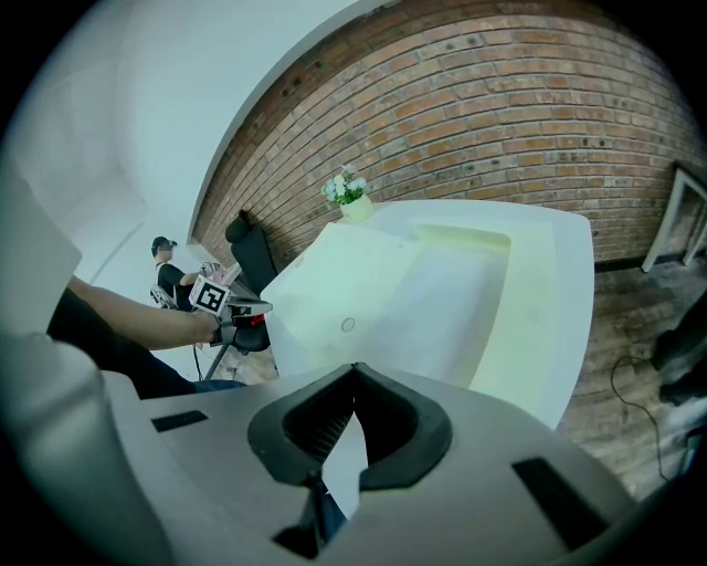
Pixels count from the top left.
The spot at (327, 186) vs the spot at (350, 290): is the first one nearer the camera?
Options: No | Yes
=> No
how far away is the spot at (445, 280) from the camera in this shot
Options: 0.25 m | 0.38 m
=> 0.25 m
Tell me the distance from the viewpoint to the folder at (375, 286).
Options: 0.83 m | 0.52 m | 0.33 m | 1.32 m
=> 0.33 m
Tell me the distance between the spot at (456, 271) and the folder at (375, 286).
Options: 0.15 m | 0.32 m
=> 0.15 m
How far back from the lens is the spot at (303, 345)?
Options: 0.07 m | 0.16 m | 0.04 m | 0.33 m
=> 0.33 m
